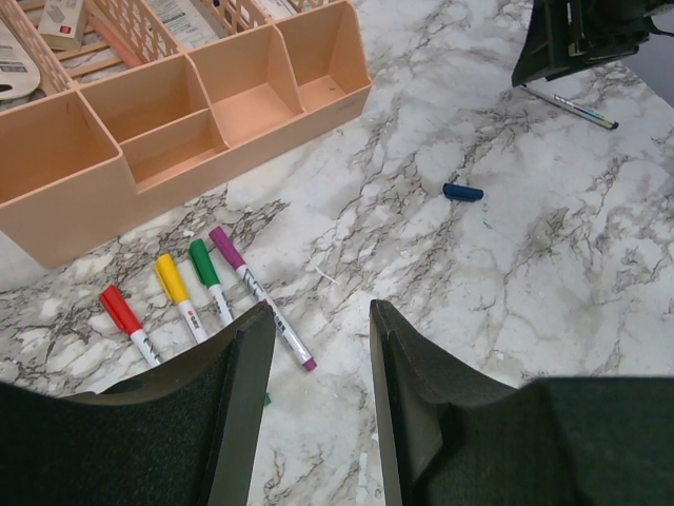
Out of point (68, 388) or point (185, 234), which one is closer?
point (68, 388)

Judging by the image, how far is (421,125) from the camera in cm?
45.3

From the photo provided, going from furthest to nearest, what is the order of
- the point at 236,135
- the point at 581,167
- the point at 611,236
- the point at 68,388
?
1. the point at 581,167
2. the point at 611,236
3. the point at 236,135
4. the point at 68,388

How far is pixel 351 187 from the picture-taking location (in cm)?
39.9

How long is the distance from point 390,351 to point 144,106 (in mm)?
311

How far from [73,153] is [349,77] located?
0.863ft

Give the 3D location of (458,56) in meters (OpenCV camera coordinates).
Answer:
(0.148, -0.254, 0.516)

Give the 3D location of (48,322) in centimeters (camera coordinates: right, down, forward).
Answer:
(-21.0, 4.6, 29.4)

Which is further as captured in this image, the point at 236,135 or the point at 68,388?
the point at 236,135

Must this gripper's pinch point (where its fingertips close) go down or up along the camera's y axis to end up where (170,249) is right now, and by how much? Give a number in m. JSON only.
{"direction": "up", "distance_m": 0.026}

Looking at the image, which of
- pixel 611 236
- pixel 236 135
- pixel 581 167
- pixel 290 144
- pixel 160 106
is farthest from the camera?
pixel 581 167

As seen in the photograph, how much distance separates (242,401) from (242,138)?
30.8cm

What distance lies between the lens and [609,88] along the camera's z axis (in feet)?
1.84

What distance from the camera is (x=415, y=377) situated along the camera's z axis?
79 millimetres

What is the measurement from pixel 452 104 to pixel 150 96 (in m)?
0.33

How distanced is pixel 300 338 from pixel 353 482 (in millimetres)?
111

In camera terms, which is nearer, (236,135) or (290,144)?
(236,135)

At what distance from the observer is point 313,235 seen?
369mm

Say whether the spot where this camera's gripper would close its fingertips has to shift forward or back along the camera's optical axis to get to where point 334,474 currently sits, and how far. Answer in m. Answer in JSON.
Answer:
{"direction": "forward", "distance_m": 0.147}

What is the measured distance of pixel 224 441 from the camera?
83mm

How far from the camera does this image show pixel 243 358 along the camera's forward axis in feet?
0.32

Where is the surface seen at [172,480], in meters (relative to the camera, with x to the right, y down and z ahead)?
(-0.026, 0.034, 0.063)

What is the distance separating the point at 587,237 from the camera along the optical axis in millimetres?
442

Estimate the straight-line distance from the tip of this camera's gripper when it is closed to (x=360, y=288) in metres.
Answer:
0.21

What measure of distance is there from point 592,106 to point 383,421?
58.5 centimetres

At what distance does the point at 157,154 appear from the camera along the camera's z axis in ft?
1.08

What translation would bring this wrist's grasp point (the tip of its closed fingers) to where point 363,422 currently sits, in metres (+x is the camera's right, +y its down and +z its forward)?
(0.025, 0.107, 0.166)
